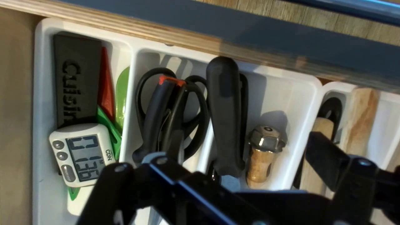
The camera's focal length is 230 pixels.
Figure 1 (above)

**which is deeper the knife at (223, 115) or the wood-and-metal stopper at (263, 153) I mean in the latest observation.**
the wood-and-metal stopper

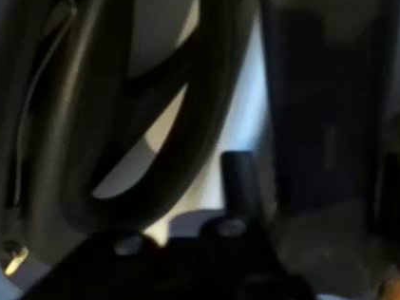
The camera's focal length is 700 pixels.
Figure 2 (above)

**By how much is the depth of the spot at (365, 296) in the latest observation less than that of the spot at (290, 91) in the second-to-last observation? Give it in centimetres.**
7.8 cm

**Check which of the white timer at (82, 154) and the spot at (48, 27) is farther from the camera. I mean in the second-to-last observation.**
the white timer at (82, 154)

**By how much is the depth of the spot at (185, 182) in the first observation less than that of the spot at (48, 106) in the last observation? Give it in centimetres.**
7.1 cm

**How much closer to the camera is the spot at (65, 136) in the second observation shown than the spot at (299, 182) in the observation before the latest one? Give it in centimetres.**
9.3 cm

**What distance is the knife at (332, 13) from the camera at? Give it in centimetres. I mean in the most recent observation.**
about 14.0 cm

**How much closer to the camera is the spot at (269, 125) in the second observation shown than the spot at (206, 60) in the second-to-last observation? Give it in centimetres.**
5.0 cm

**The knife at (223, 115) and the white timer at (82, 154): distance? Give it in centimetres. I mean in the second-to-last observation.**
about 17.7 cm

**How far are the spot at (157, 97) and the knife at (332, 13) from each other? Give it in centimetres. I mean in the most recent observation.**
about 6.7 cm

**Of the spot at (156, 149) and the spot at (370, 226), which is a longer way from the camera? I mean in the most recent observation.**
the spot at (156, 149)

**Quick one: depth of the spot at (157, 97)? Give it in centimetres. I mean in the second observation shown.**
about 19.3 cm

